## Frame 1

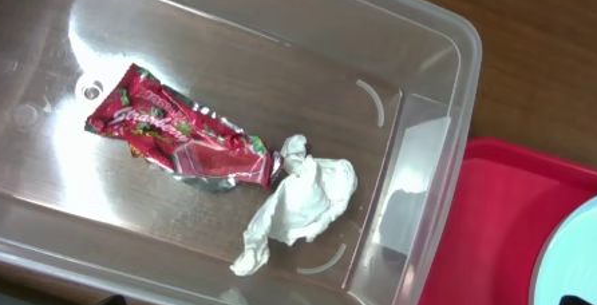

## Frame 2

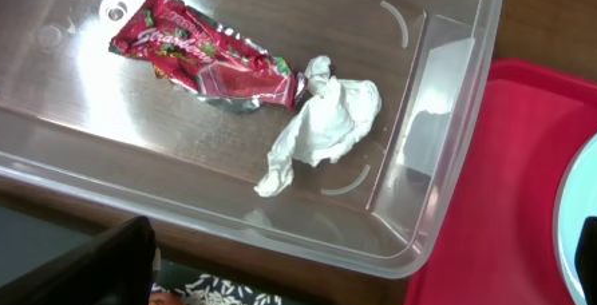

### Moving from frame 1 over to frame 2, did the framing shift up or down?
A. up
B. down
B

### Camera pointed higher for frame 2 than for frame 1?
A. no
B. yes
A

